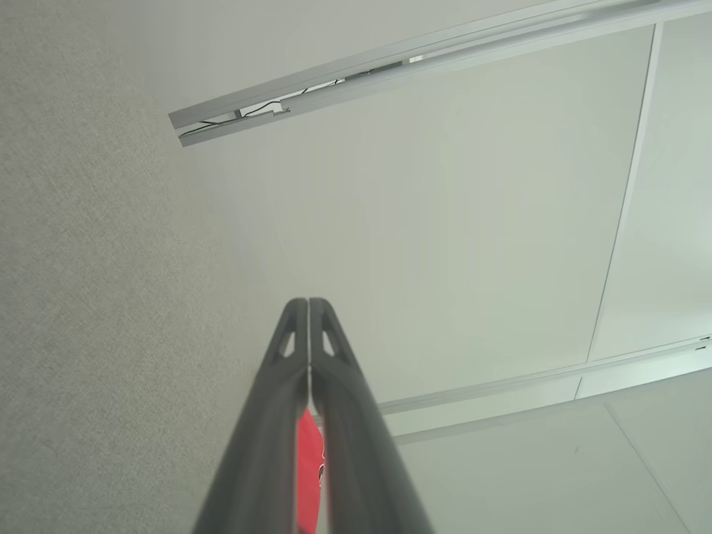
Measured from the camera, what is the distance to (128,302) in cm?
25.0

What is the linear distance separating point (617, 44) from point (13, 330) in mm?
880

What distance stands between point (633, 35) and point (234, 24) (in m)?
0.656

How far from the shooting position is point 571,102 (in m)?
0.688

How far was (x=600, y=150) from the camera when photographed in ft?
2.440

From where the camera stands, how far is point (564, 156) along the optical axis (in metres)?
0.740

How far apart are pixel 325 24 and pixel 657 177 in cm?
72.9

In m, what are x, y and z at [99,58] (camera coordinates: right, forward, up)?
(-0.223, 0.292, 0.184)

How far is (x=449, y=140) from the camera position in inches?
27.06

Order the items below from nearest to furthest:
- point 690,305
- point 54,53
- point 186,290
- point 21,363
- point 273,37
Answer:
point 21,363 < point 54,53 < point 186,290 < point 273,37 < point 690,305

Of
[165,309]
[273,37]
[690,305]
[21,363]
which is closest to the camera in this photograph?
[21,363]

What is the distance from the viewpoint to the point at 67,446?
0.174 metres

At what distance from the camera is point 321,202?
2.331 ft

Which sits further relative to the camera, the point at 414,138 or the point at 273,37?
the point at 414,138

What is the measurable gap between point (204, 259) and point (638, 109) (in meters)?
0.807

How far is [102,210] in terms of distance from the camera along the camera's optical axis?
0.245 m

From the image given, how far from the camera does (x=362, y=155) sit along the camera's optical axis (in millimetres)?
679

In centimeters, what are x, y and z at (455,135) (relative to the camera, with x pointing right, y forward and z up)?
(17.6, 68.4, 23.7)

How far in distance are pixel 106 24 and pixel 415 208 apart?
1.848 feet

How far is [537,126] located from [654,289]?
0.574m

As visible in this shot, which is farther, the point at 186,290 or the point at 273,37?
the point at 273,37

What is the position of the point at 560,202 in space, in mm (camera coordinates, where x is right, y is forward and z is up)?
(417, 793, 132)
